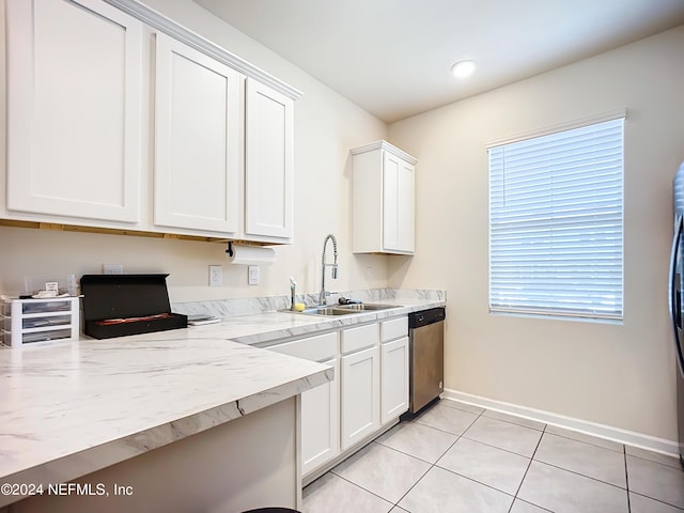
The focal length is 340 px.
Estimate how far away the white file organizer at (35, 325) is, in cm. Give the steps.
Opposite edges: (1, 321), (80, 319)
Actual size: about 30.3 cm
Apparent size = sqrt((80 - 1)^2 + (321 - 319)^2) = 79 px
Distance = focal length * actual size / apparent size = 340 * 30.3 / 79 = 130.4 cm
